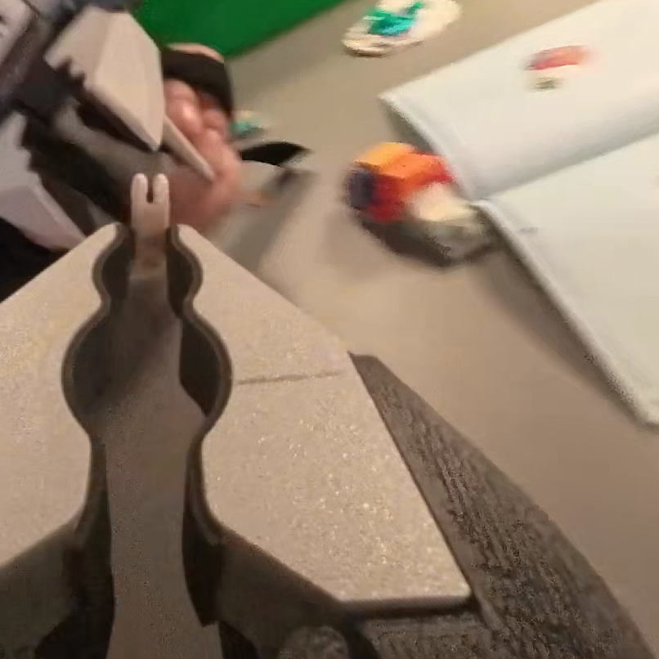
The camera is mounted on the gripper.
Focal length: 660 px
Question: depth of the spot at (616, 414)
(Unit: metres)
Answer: about 0.212 m

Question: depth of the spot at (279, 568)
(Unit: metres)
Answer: about 0.070 m

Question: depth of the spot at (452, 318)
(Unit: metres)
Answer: about 0.253 m

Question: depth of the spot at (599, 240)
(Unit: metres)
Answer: about 0.246 m

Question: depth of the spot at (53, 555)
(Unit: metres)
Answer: about 0.065 m

